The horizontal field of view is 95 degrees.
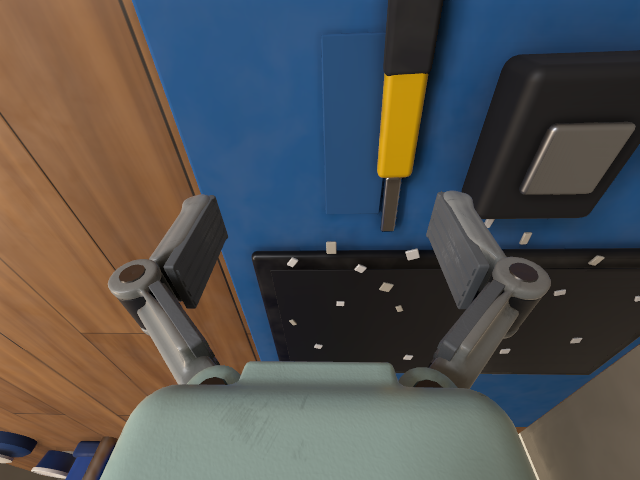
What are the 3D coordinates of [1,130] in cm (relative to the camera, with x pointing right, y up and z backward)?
(-26.2, 9.0, -24.0)

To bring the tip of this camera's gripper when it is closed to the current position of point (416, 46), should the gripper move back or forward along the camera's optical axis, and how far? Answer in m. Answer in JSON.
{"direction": "forward", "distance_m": 0.040}

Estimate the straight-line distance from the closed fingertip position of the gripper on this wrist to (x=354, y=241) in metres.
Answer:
0.169

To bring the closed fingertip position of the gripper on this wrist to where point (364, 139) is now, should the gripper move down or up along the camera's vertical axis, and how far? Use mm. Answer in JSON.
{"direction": "up", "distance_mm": 66}

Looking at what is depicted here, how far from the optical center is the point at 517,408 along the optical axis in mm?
589

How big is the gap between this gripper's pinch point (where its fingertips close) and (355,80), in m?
0.118

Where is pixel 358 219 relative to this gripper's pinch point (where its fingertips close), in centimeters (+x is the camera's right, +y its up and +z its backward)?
(3.5, 0.8, -14.6)

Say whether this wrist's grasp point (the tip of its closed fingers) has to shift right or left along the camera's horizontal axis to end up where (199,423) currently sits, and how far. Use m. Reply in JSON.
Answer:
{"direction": "left", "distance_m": 0.023}

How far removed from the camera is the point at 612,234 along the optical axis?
0.939 feet

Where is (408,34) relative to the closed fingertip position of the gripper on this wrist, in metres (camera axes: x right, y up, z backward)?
(0.050, 0.109, -0.037)

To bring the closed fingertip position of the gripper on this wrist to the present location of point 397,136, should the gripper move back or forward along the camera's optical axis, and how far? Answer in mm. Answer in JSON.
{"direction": "forward", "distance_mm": 78}

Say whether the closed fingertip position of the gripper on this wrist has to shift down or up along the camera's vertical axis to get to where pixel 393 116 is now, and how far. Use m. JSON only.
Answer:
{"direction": "up", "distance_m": 0.074}

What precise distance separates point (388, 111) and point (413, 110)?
17 millimetres

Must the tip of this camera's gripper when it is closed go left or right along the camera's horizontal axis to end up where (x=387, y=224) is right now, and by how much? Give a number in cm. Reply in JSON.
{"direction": "right", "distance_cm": 6.1}

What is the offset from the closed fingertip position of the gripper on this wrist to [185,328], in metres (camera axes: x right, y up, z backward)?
(-0.039, -0.036, 0.056)

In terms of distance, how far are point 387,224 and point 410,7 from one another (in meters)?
0.160

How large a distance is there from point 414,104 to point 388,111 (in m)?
0.018

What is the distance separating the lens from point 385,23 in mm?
181

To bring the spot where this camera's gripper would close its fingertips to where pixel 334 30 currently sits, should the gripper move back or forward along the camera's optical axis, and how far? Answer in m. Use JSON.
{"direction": "forward", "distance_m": 0.048}

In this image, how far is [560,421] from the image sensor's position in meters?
1.660
